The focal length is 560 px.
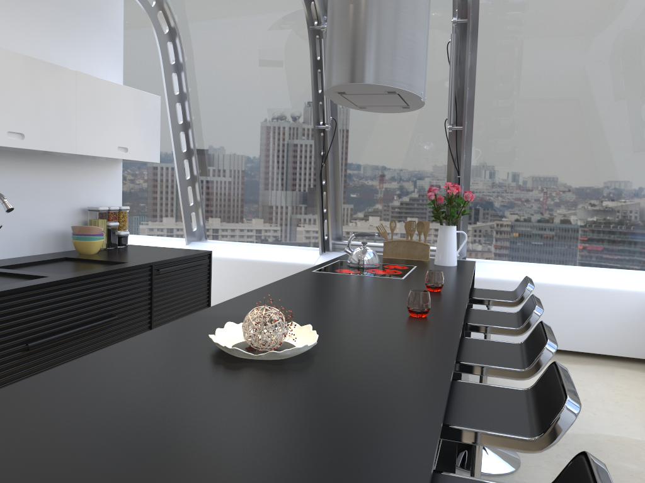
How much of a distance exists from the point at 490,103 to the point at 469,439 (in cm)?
408

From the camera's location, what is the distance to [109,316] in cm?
320

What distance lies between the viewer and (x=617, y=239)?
5077mm

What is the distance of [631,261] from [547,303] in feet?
3.17

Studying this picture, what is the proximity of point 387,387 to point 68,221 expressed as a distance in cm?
324

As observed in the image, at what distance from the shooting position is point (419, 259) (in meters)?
4.26

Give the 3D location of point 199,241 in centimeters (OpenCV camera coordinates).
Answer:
(-139, 0, 629)

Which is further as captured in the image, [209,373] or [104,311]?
[104,311]

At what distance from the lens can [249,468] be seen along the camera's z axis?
3.25 ft

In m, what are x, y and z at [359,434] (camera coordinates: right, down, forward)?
(0.08, 0.40, 1.15)

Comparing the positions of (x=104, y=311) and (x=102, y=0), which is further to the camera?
(x=102, y=0)

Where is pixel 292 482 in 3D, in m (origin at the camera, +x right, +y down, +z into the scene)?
(-0.05, 0.41, 0.95)

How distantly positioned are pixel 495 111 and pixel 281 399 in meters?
4.31

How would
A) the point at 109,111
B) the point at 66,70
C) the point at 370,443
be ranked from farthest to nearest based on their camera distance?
the point at 109,111 → the point at 66,70 → the point at 370,443

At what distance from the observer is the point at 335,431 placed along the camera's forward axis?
1.16 metres

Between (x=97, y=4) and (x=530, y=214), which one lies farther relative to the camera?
(x=530, y=214)

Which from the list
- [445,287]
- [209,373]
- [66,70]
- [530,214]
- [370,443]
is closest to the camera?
[370,443]

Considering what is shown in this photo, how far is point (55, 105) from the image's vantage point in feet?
10.9

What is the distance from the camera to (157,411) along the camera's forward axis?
1.22 metres

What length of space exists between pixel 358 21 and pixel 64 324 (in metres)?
2.21

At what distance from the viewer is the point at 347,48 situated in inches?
120

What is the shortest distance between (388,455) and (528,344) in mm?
1378

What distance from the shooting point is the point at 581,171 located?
4.96 meters
